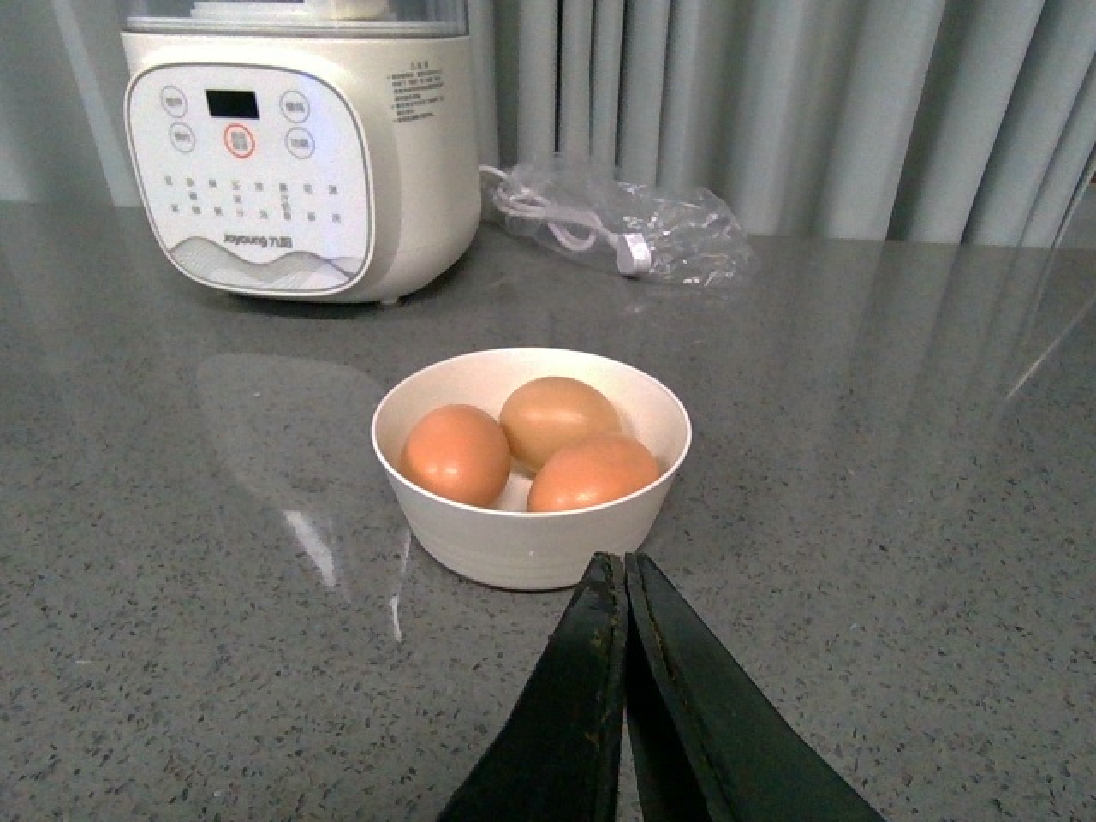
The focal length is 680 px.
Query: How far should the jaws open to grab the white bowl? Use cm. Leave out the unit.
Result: 11
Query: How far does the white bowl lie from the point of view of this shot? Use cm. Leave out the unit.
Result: 22
